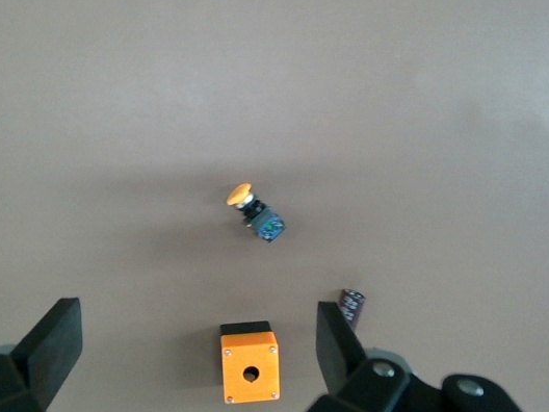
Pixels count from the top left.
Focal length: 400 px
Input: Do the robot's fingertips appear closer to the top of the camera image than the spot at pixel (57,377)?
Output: yes
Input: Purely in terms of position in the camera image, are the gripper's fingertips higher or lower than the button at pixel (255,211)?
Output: lower
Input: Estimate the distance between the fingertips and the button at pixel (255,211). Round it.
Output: 37 cm
